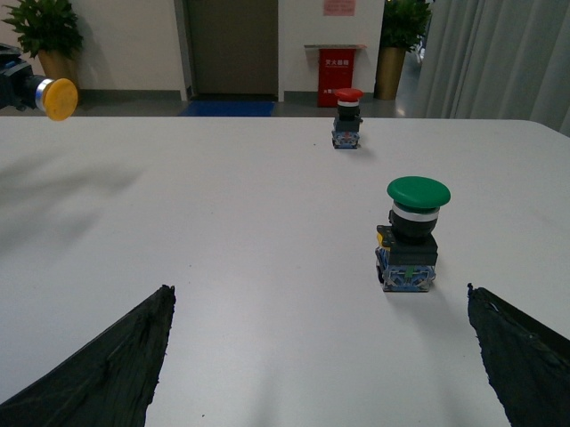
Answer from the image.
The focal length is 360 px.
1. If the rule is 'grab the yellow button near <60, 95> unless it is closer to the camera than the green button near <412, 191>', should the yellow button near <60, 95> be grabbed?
yes
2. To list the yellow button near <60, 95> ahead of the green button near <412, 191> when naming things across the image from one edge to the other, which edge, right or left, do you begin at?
left
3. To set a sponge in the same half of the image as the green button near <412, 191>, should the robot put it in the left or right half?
right
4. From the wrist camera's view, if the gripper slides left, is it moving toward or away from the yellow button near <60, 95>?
toward
